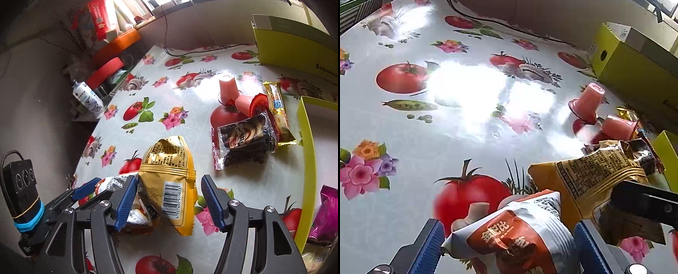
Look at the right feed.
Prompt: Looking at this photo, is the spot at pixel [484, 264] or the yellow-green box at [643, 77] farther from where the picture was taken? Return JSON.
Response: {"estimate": "yellow-green box at [643, 77]"}

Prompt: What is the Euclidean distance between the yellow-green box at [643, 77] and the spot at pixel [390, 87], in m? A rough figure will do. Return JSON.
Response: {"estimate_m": 0.45}

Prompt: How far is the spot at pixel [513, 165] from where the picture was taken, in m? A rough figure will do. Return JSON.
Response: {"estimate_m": 0.21}

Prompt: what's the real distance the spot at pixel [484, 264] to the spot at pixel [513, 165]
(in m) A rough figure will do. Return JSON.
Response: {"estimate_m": 0.11}

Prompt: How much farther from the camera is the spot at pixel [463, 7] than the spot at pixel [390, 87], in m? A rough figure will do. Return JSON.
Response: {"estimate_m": 0.27}

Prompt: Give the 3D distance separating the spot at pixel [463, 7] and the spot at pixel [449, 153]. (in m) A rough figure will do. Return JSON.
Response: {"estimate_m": 0.46}

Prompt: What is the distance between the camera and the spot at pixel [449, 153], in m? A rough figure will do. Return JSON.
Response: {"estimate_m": 0.20}

